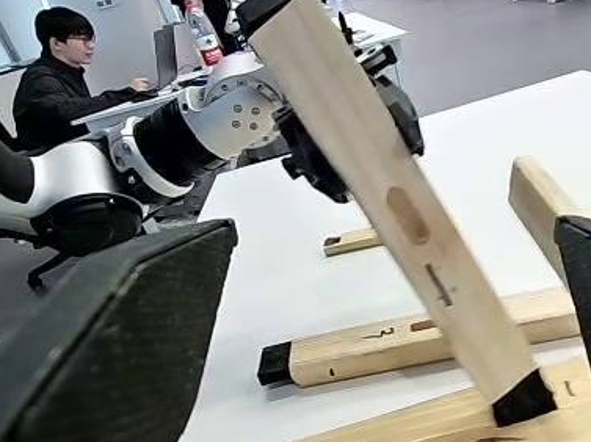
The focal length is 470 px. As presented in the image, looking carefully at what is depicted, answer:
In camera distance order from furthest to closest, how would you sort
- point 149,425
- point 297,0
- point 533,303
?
point 533,303 → point 297,0 → point 149,425

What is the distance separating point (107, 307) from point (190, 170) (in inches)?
12.71

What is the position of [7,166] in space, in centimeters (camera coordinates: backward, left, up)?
(-35.6, 18.6, 3.7)

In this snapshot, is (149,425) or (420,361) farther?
(420,361)

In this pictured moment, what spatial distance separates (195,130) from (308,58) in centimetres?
17.9

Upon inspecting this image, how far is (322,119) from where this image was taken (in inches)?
8.17

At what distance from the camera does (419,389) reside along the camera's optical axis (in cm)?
31.8

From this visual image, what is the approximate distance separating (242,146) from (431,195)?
0.187 meters

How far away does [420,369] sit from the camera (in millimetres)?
332

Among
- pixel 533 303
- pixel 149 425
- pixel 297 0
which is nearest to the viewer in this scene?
pixel 149 425

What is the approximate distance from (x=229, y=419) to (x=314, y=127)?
24.3 cm

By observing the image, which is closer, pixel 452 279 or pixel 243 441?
pixel 452 279

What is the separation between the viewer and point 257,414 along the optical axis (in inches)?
13.97

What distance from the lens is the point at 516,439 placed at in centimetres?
23.1

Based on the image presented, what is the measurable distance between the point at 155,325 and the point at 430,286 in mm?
174

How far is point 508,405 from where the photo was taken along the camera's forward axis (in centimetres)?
23.7

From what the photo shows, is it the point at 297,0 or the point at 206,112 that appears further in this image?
the point at 206,112

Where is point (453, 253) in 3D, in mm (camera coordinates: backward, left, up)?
(-223, -77, -16)

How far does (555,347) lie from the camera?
0.300 meters

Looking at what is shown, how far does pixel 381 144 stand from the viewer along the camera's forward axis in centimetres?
21.3

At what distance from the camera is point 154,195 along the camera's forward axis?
390mm

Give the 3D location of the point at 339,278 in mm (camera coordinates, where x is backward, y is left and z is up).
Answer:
(-477, -45, -57)

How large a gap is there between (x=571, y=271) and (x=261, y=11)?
19.7 cm
